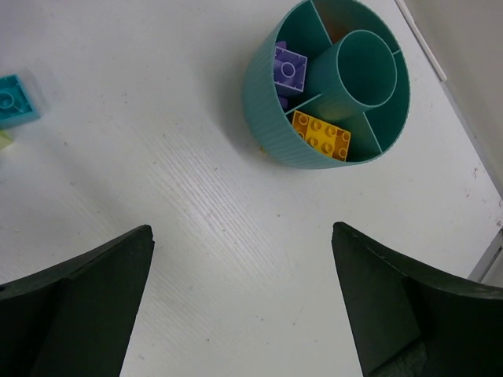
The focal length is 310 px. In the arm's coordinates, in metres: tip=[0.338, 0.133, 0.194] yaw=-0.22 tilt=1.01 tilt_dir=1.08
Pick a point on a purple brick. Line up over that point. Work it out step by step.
Purple brick: at (291, 64)
Going straight down, the gripper lands at: (180, 223)
Error right in the picture ≈ 0.076 m
Error up in the picture ≈ 0.134 m
Picture right, in the arm's axes = (cos(yaw), sin(yaw)) = (cos(-0.22), sin(-0.22)) = (0.976, -0.218)
Picture up, in the arm's axes = (-sin(yaw), cos(yaw)) = (0.218, 0.976)
Move = error right × picture right + error up × picture up = 0.076 × (0.976, -0.218) + 0.134 × (0.218, 0.976) = (0.103, 0.114) m
New position = tip + move = (0.338, 0.133) + (0.103, 0.114) = (0.441, 0.247) m
Distance to move = √(0.103² + 0.114²) = 0.154 m
Lined up already (within 0.02 m)? 0.154 ≥ 0.02, so no
